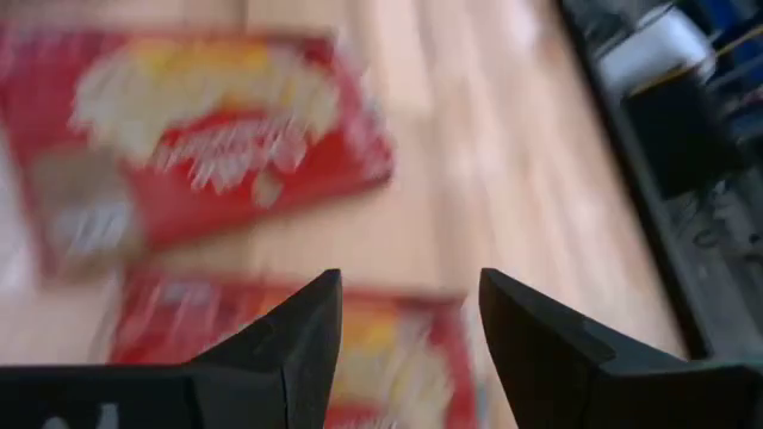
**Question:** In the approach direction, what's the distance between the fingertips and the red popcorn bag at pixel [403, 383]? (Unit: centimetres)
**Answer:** 4.2

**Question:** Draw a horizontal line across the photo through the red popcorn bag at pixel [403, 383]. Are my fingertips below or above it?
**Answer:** above

